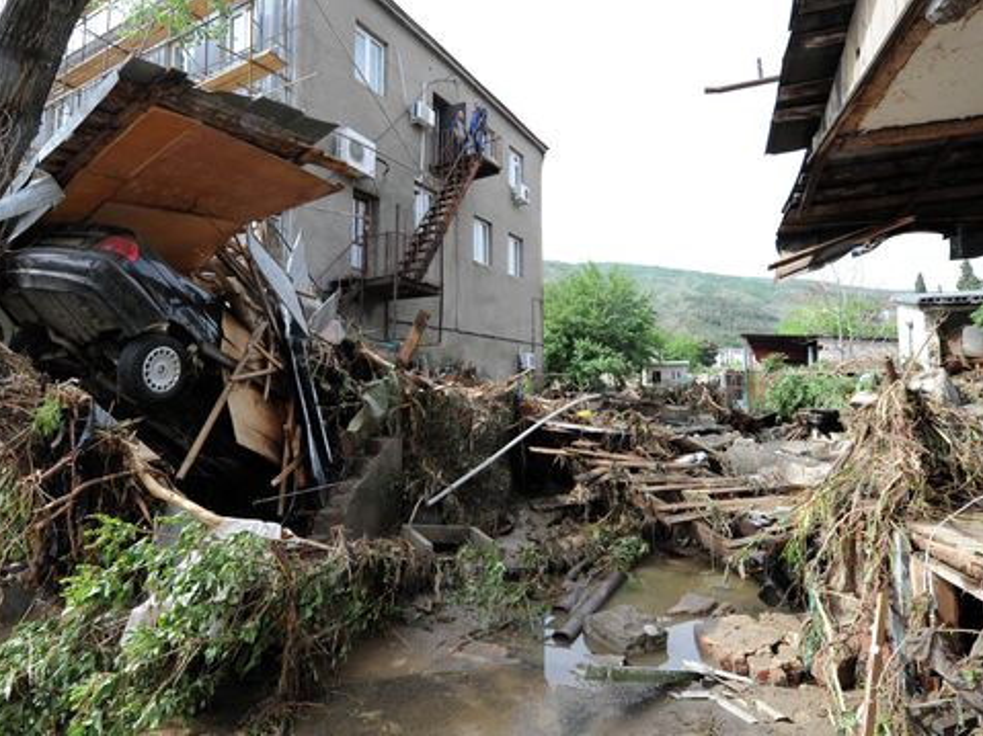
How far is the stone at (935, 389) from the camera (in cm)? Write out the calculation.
Edges: (913, 376), (962, 403)
Actual span ~ 42.7 cm
Span in pixels = sqrt((962 - 913)**2 + (403 - 376)**2) = 56 px
Focal length ~ 660 px
Distance = focal length * actual span / span in pixels = 660 * 42.7 / 56 = 503.3 cm
